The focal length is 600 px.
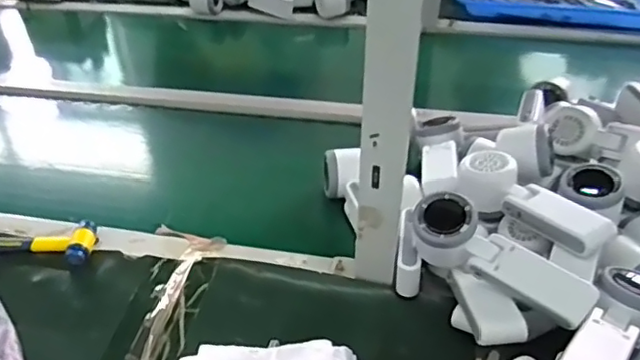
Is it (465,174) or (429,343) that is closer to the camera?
(429,343)

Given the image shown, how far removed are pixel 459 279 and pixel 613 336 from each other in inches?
5.26

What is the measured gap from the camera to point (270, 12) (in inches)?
47.85

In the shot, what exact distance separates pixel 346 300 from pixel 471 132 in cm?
32.2

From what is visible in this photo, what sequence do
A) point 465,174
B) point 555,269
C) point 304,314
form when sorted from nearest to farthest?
point 555,269 < point 304,314 < point 465,174

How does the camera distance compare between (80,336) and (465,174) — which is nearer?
(80,336)

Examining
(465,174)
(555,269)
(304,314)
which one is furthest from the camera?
(465,174)

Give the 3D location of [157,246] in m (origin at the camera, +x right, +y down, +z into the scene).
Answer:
(-0.188, 0.077, 0.677)

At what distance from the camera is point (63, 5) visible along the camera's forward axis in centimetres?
130.8

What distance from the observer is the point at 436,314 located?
58.1cm

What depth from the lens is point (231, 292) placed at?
60.8cm

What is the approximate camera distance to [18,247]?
26.06 inches

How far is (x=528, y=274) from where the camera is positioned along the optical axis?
53.0 centimetres

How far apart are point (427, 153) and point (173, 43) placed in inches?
48.24

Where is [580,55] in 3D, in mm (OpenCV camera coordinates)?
(580, -274, 1432)

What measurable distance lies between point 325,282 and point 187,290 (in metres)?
0.143

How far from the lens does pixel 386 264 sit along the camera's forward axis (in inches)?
24.24

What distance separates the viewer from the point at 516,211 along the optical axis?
61.1 centimetres

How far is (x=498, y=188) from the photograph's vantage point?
2.092 ft

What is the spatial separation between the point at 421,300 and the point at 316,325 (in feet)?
0.352

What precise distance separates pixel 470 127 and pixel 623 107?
0.187 metres

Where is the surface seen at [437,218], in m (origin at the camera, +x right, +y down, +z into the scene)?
(0.107, 0.037, 0.564)

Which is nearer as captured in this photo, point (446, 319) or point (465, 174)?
point (446, 319)
